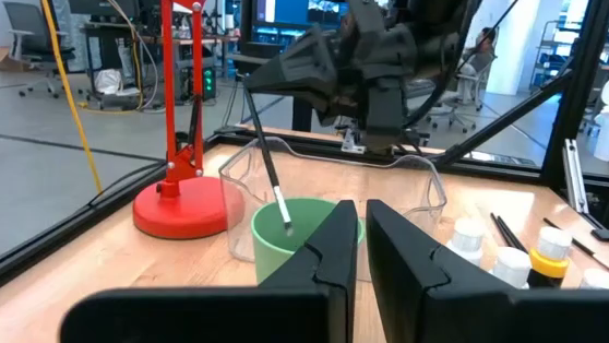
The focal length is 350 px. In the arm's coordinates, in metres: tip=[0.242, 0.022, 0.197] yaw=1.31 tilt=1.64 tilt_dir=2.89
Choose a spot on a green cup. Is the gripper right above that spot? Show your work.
Green cup: pixel (312, 215)
Going straight down, the gripper lands: below the picture
Gap right in the picture ≈ -0.015 m
Gap up in the picture ≈ 0.177 m
Picture right, in the arm's axes = (cos(yaw), sin(yaw)) = (cos(1.31), sin(1.31)) = (0.258, 0.966)
Picture up, in the arm's axes = (-sin(yaw), cos(yaw)) = (-0.966, 0.258)
Move = gap right × picture right + gap up × picture up = -0.015 × (0.258, 0.966) + 0.177 × (-0.966, 0.258) = (-0.175, 0.031) m
New position = tip + move = (0.242, 0.022) + (-0.175, 0.031) = (0.067, 0.053) m
Length of the move = √((-0.175)² + 0.031²) = 0.178 m
Lined up (within 0.02 m)? 0.178 ≥ 0.02, so no
